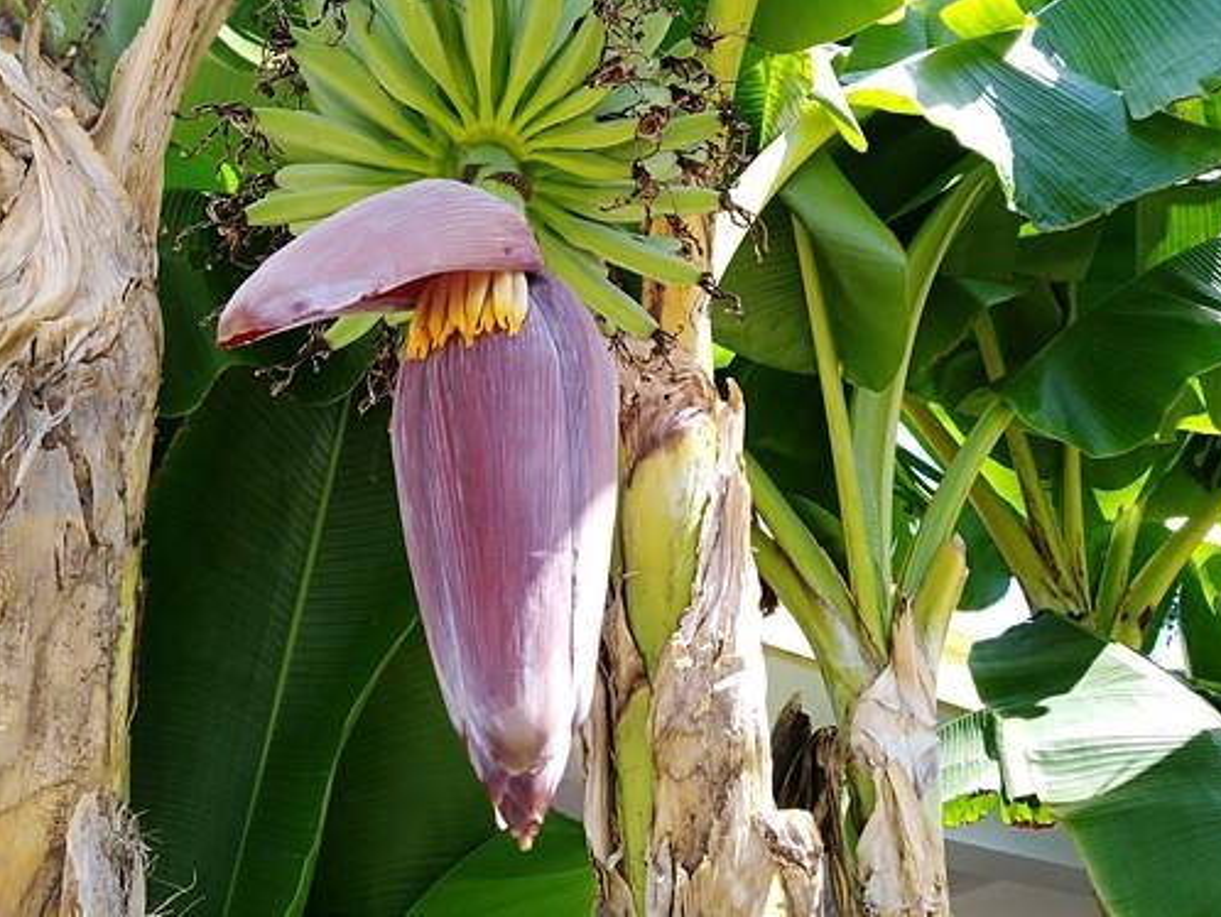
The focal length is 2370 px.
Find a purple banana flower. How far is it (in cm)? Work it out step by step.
Pixel: (479, 459)
Endpoints: (410, 185), (533, 837)
Span in pixels = √((533 − 410)² + (837 − 185)²) = 664 px
Physical span ≈ 27.9 cm
Distance = focal length × physical span ÷ span in pixels = 2370 × 27.9 ÷ 664 = 99.6 cm
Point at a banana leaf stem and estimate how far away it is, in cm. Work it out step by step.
Pixel: (844, 457)
Endpoints: (795, 221), (878, 633)
Span in pixels = √((878 − 795)² + (633 − 221)²) = 420 px
Physical span ≈ 32.3 cm
Distance = focal length × physical span ÷ span in pixels = 2370 × 32.3 ÷ 420 = 182.3 cm
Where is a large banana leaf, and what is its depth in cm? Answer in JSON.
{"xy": [1045, 126], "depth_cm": 175.2}
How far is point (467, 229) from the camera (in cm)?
100.5
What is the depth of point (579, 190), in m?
1.319
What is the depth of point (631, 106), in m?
1.298
